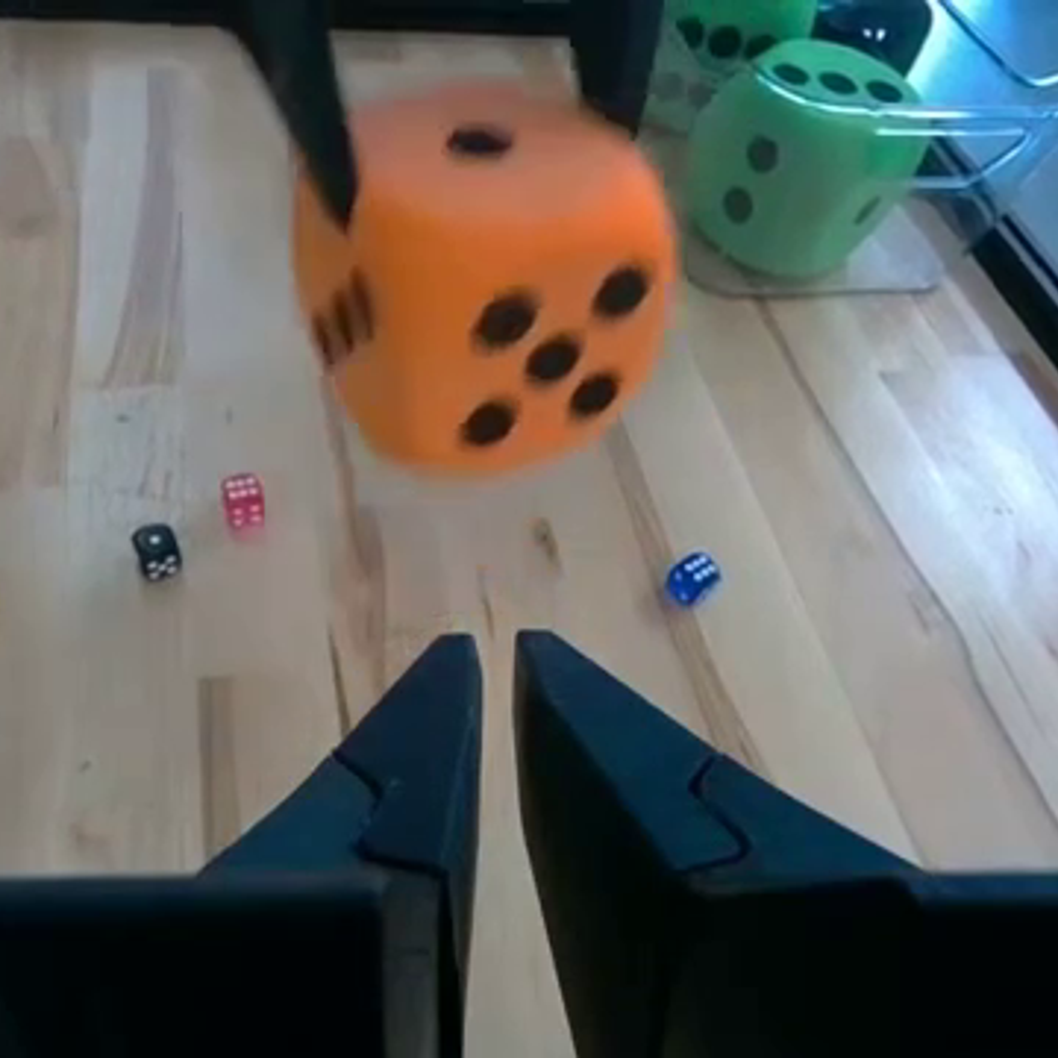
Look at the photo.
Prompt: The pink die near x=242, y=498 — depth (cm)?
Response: Roughly 34.2 cm.

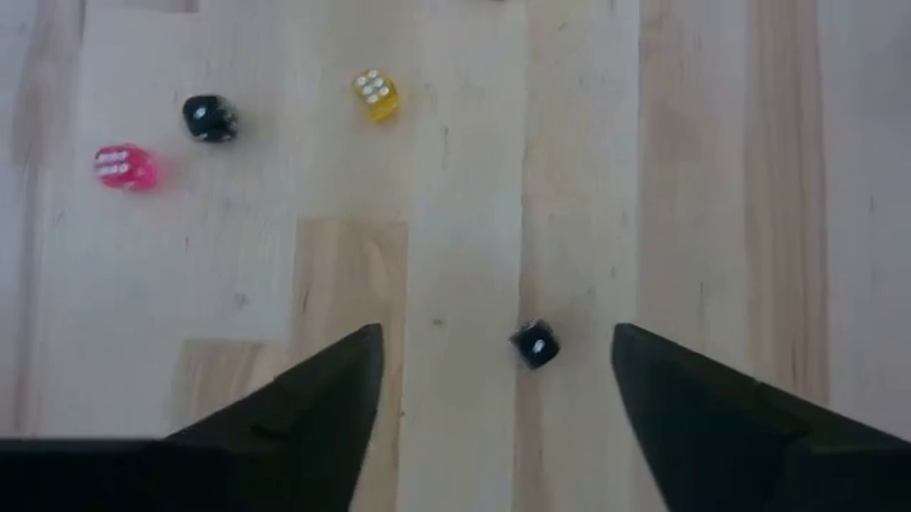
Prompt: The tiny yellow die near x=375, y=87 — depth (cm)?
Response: Roughly 17.2 cm.

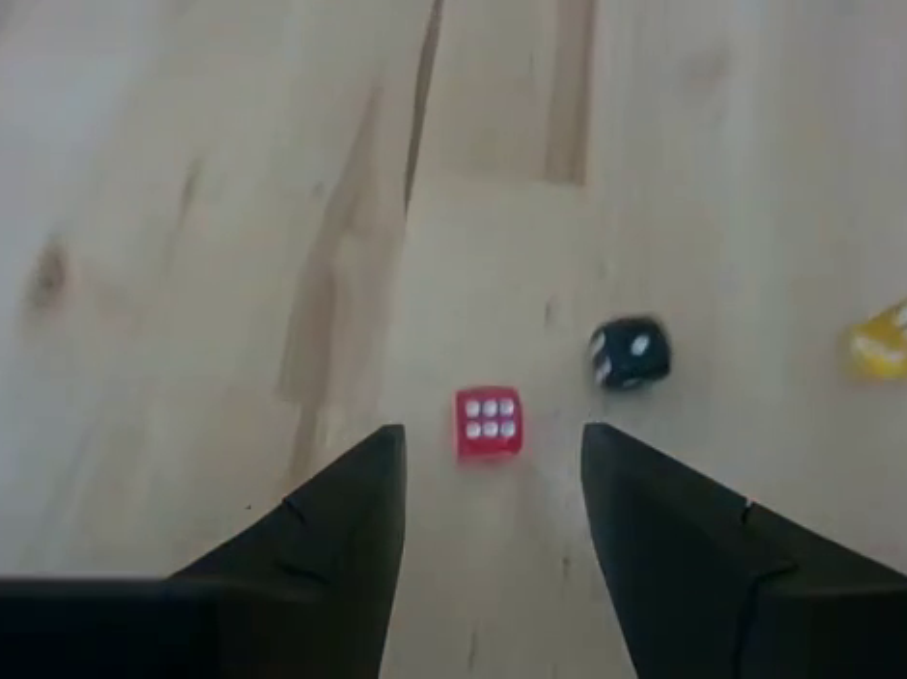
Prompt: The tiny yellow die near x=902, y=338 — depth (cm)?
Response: Roughly 14.0 cm.

